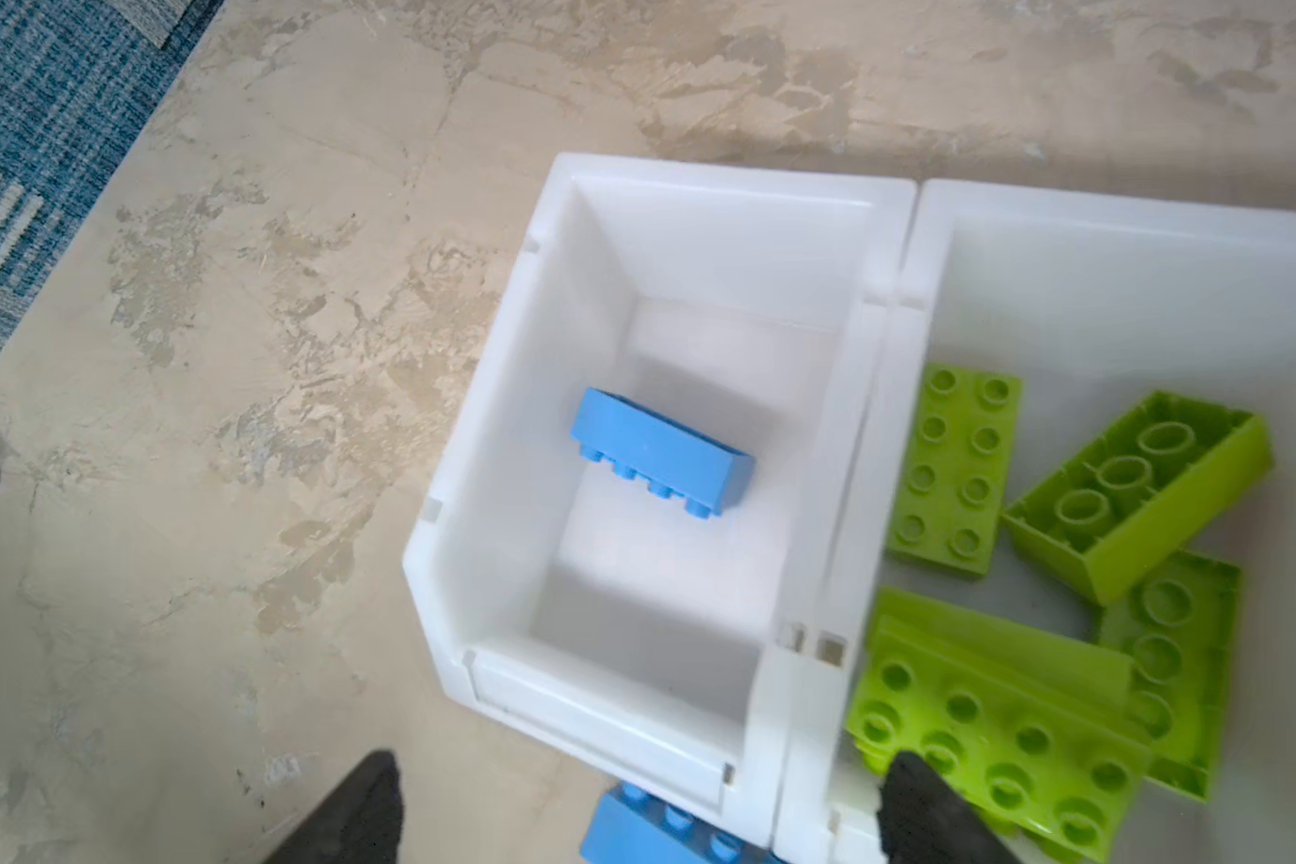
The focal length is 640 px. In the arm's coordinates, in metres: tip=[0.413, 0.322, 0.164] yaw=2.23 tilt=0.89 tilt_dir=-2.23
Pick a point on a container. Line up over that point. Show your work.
Container: pixel (512, 392)
Spot straight below the gripper: (735, 760)
Error right in the image ≈ -0.063 m
Error up in the image ≈ 0.103 m
Image right, in the arm's axes = (cos(yaw), sin(yaw)) = (cos(2.23), sin(2.23)) = (-0.612, 0.790)
Image up, in the arm's axes = (-sin(yaw), cos(yaw)) = (-0.790, -0.612)
Move = error right × image right + error up × image up = -0.063 × (-0.612, 0.790) + 0.103 × (-0.790, -0.612) = (-0.043, -0.113) m
Target = tip + move = (0.413, 0.322) + (-0.043, -0.113) = (0.370, 0.209) m
Length of the move = √((-0.043)² + (-0.113)²) = 0.121 m
Lined up to begin with (within 0.02 m)? 0.121 ≥ 0.02, so no
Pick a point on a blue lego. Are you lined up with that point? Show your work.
Blue lego: pixel (662, 453)
Spot straight below the gripper: (735, 760)
Error right in the image ≈ -0.021 m
Error up in the image ≈ 0.091 m
Image right, in the arm's axes = (cos(yaw), sin(yaw)) = (cos(2.23), sin(2.23)) = (-0.612, 0.790)
Image up, in the arm's axes = (-sin(yaw), cos(yaw)) = (-0.790, -0.612)
Move = error right × image right + error up × image up = -0.021 × (-0.612, 0.790) + 0.091 × (-0.790, -0.612) = (-0.059, -0.072) m
Target = tip + move = (0.413, 0.322) + (-0.059, -0.072) = (0.354, 0.250) m
Length of the move = √((-0.059)² + (-0.072)²) = 0.093 m
Lined up (within 0.02 m)? 0.093 ≥ 0.02, so no
